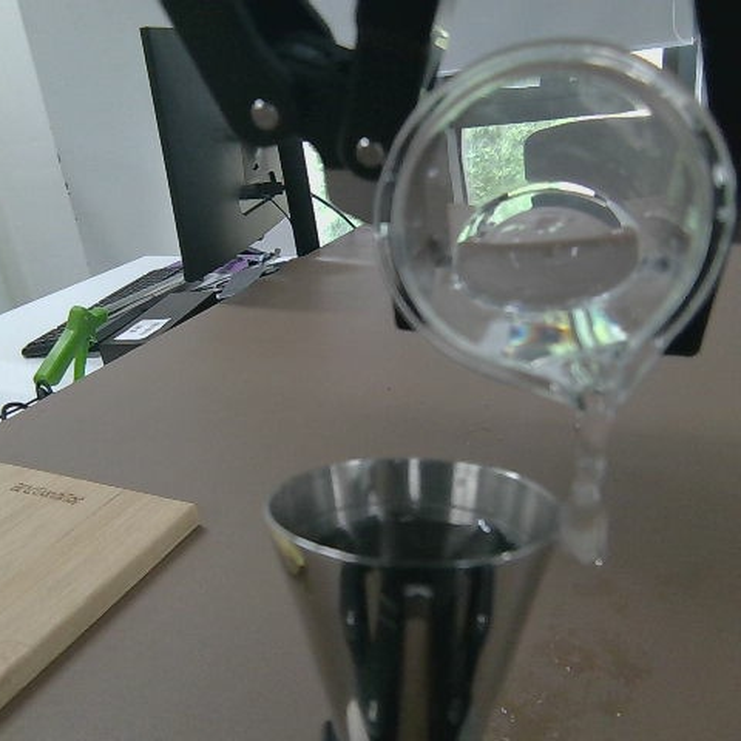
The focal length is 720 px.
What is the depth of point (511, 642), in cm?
11.0
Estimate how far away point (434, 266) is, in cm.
14.4
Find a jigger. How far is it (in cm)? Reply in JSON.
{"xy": [471, 528], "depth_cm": 13.1}
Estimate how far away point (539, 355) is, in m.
0.141
